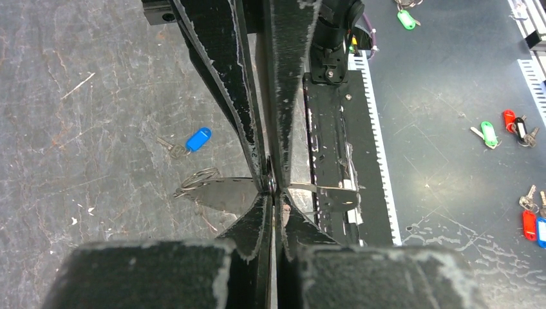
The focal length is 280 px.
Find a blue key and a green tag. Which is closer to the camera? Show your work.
Blue key: at (199, 138), depth ≈ 45.3 cm
Green tag: at (490, 138), depth ≈ 50.5 cm
Compare the depths: 45.3 < 50.5
Closer to the camera: blue key
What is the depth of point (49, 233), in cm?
38.5
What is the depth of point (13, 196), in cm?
39.8
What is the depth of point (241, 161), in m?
0.45
